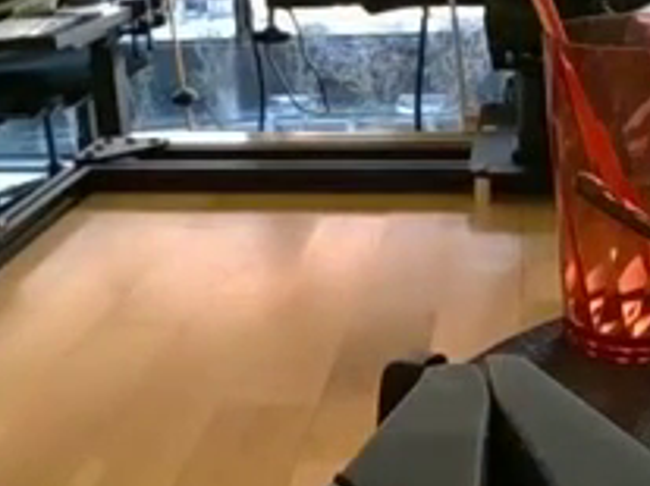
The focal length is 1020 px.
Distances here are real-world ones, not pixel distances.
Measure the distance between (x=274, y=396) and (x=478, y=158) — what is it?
0.327 m

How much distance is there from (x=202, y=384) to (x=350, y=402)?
0.254 ft

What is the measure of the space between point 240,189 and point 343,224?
11.9cm

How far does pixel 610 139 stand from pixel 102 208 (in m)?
0.443

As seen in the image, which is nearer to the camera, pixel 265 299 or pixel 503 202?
pixel 265 299

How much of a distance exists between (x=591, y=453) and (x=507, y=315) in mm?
488

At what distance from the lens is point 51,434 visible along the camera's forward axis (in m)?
0.474

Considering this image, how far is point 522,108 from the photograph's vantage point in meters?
0.748

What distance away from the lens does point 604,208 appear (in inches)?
18.00

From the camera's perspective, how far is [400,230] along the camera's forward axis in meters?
0.699

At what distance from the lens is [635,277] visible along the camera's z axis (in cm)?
47.4

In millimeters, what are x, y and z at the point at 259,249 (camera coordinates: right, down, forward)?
(-43, 4, 678)

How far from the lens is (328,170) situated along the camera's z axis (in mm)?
781

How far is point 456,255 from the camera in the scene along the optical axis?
65.0 centimetres

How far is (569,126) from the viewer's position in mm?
470

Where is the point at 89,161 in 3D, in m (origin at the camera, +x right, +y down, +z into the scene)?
(-0.188, -0.066, 0.821)

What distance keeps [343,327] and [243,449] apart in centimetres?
12.7

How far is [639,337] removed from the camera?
1.601ft

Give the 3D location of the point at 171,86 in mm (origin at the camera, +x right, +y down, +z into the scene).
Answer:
(-433, -447, 2899)
